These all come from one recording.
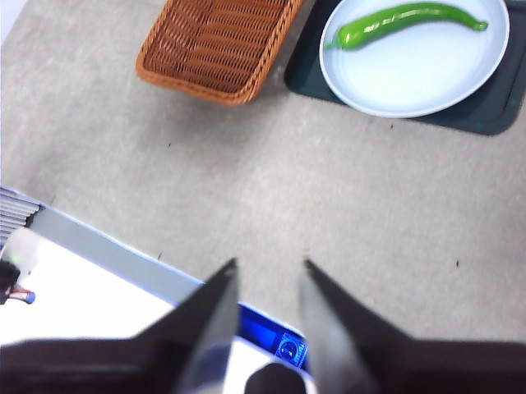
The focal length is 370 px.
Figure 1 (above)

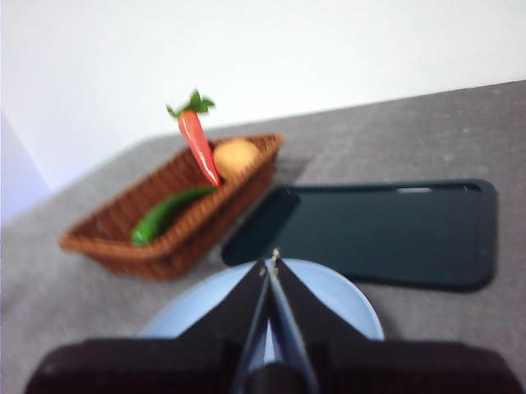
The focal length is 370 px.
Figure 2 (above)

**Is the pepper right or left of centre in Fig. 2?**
left

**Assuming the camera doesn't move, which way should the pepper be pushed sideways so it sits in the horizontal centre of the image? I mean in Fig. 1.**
left

